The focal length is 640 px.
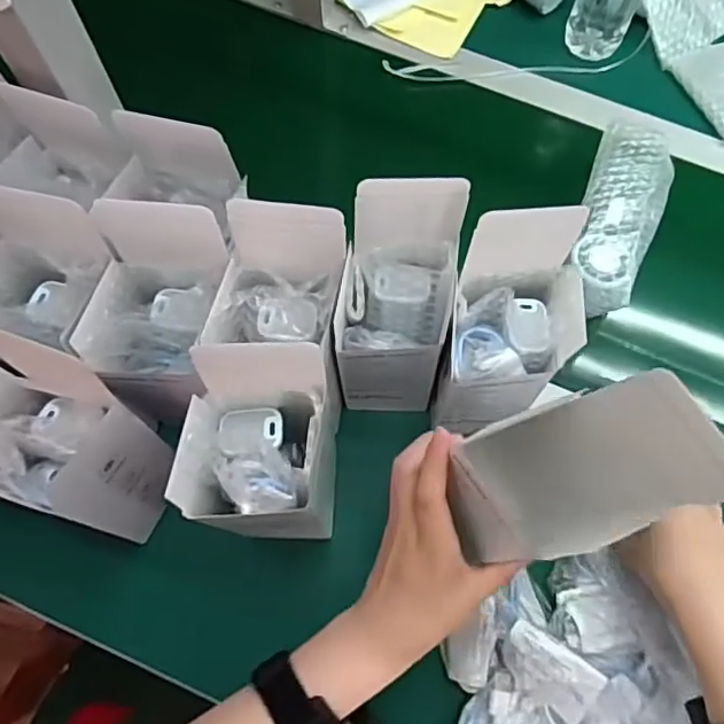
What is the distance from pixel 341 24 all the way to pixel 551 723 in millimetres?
710

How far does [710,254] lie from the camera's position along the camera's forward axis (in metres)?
1.055

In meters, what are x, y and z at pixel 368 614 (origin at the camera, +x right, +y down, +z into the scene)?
(0.005, 0.147, 0.389)

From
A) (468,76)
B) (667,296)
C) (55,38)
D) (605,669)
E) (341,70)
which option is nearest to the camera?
(55,38)

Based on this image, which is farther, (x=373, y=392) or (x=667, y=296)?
(x=667, y=296)

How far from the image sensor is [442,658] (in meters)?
0.505

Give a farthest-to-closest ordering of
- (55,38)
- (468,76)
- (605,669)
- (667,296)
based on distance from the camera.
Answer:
1. (667,296)
2. (468,76)
3. (605,669)
4. (55,38)

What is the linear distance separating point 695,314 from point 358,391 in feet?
2.709

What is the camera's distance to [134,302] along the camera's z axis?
0.442 meters

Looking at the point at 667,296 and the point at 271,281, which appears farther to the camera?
the point at 667,296

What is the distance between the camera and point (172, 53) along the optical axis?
696 millimetres

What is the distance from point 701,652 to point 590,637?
0.346ft

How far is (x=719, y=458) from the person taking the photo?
10.69 inches

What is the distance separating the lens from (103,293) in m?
0.408

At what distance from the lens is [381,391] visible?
54.4 centimetres

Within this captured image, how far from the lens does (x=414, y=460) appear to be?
1.213ft

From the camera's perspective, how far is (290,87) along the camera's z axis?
0.801 m

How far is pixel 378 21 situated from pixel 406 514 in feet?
1.944

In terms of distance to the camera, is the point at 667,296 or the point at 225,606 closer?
the point at 225,606

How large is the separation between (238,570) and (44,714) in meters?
0.696

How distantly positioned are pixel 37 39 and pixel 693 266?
3.476ft

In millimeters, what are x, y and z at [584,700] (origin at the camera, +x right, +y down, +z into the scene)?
(158, 237, 461)

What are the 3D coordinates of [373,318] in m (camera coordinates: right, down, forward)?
(0.009, -0.032, 0.459)
